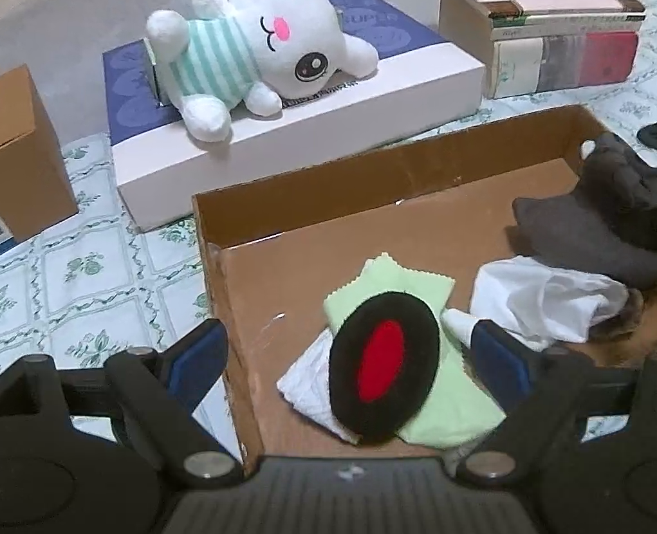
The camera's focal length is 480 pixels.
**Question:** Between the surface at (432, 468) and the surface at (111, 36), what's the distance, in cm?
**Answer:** Roughly 77.1 cm in a straight line.

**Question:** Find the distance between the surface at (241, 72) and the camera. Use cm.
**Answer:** It's 35.0 cm away.

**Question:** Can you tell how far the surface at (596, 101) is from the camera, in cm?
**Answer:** About 47.1 cm from the camera.

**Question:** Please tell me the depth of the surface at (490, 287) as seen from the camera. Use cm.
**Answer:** Approximately 31.5 cm.

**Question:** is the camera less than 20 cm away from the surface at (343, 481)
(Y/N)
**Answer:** Y

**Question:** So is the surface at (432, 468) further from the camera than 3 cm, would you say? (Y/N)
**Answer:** Y

